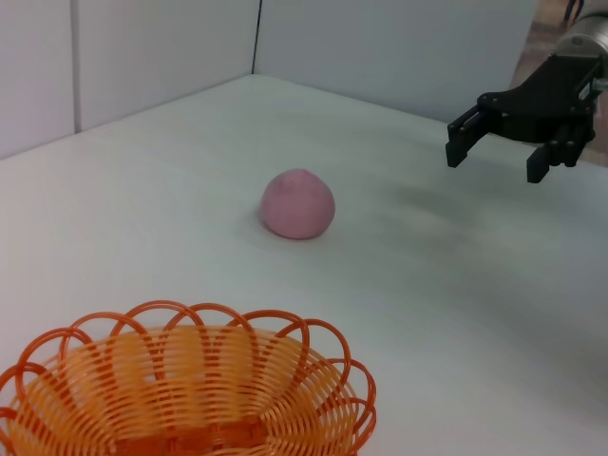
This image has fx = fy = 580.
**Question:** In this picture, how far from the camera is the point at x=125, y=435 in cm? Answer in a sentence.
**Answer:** I'd say 28.7 centimetres.

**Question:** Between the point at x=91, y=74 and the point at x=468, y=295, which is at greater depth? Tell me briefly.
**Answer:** the point at x=91, y=74

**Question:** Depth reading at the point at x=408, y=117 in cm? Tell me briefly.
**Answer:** Depth: 83.6 centimetres.

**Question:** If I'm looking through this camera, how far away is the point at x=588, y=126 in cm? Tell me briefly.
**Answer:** About 44.1 centimetres.

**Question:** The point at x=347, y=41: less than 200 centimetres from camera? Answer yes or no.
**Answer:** Yes

